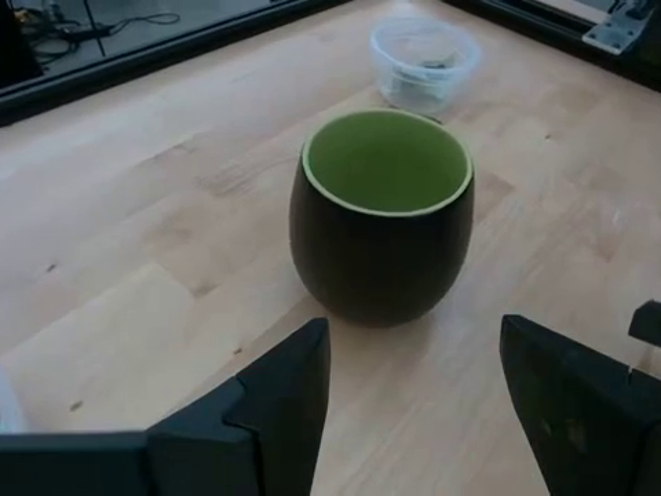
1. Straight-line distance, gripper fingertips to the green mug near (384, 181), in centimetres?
about 16.9 cm
